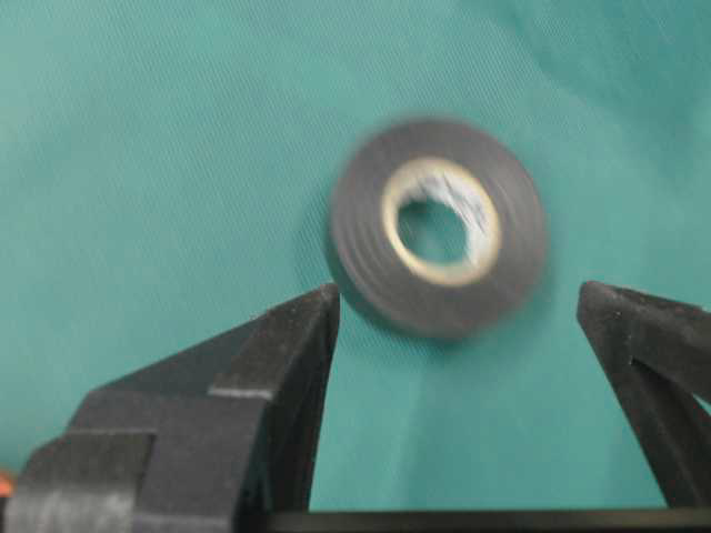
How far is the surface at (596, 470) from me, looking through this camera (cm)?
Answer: About 23.5 centimetres.
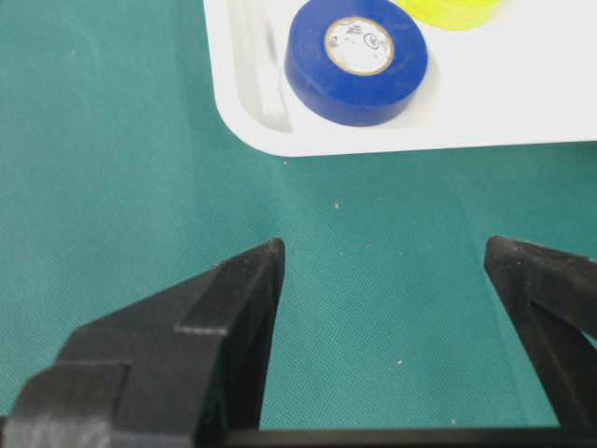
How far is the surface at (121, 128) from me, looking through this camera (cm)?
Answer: About 30.0 centimetres.
